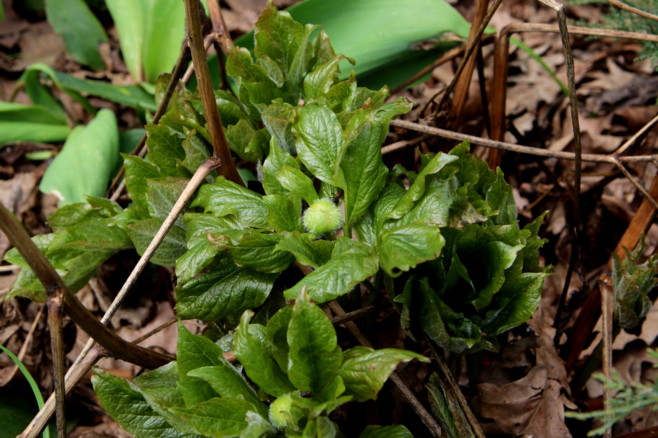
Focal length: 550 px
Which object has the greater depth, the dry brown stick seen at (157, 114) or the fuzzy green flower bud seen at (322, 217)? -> the dry brown stick
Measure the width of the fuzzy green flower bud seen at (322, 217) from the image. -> 2.8 centimeters
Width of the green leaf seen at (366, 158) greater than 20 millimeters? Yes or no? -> yes
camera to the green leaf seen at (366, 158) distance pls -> 40.4 centimeters
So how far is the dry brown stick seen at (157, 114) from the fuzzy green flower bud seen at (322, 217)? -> 23.1 centimeters
